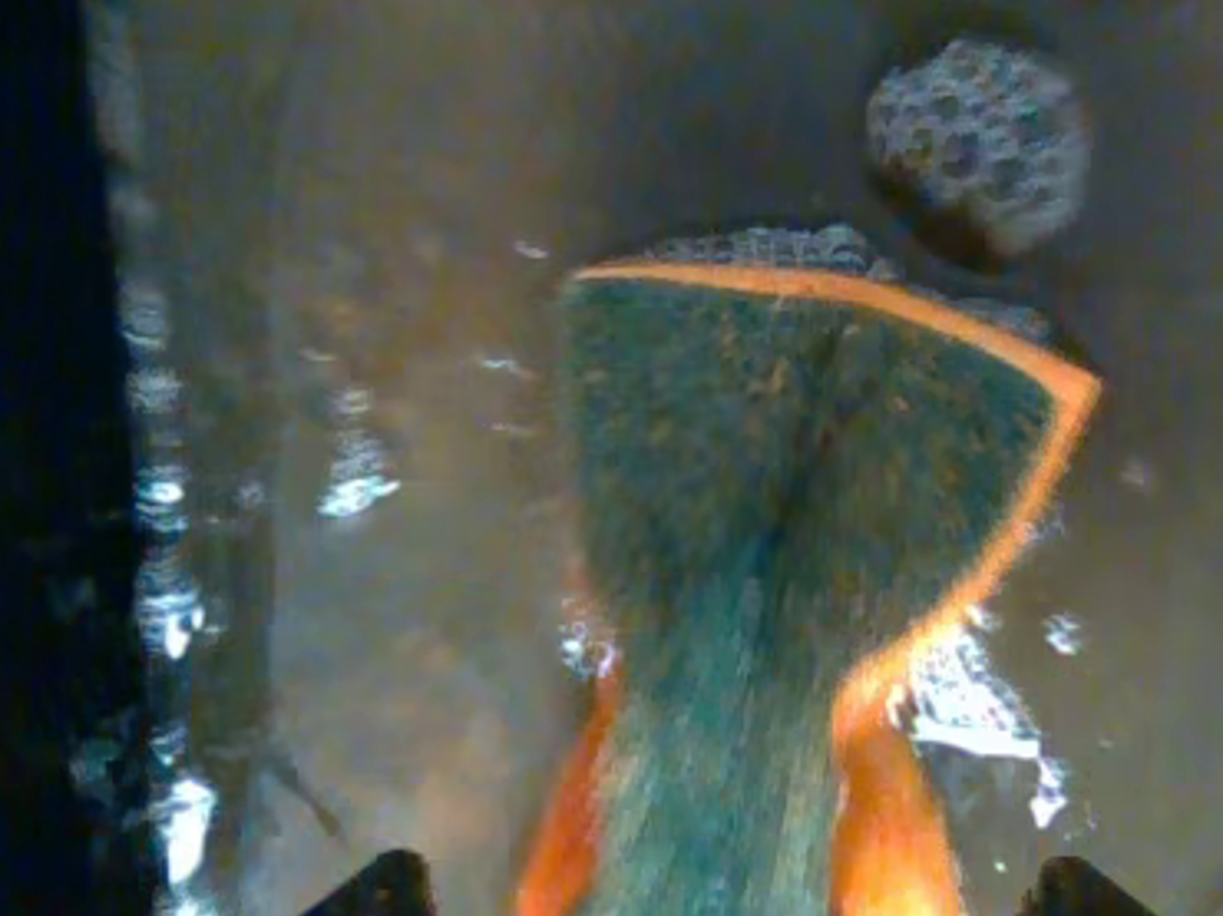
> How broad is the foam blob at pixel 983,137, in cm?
2.6 cm.
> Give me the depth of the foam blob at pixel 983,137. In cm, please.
12.3 cm.
